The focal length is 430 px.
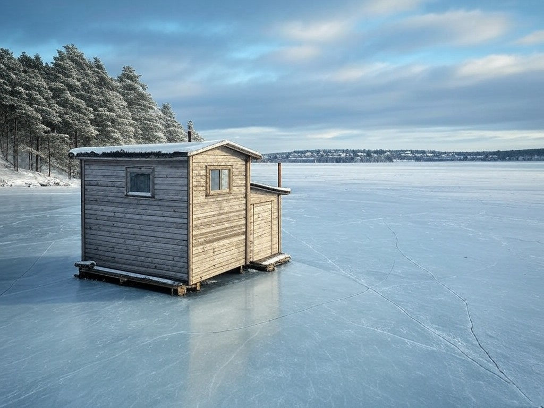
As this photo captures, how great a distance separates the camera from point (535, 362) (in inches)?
311

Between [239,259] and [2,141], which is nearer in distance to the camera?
[239,259]

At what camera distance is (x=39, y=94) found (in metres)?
48.4

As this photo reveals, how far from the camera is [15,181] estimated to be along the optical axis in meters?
46.8

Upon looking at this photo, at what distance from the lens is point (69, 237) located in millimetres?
19672

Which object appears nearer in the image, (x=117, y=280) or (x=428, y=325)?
(x=428, y=325)

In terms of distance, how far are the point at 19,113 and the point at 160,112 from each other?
1146 inches

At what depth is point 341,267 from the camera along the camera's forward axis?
14828mm

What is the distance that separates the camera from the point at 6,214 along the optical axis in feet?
84.4

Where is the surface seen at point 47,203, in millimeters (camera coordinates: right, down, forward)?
(-16799, -20, 31938)

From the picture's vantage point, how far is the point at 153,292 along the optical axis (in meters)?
11.7

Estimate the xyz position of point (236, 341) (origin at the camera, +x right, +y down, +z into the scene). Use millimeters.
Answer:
(-712, 2739, 8477)

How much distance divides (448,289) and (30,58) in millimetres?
68131

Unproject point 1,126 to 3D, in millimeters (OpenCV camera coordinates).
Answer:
(-35284, -10145, 55625)

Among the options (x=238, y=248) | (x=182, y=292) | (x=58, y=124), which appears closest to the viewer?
(x=182, y=292)

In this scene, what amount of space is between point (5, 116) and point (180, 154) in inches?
2102

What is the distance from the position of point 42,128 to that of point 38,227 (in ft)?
99.4

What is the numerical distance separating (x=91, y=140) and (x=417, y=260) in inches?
1890

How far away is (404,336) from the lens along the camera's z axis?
898cm

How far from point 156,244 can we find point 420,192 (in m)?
40.1

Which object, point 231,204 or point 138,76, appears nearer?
point 231,204

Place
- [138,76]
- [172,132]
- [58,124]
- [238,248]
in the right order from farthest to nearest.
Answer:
[172,132] > [138,76] > [58,124] > [238,248]

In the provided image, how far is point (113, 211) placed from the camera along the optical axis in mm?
12680
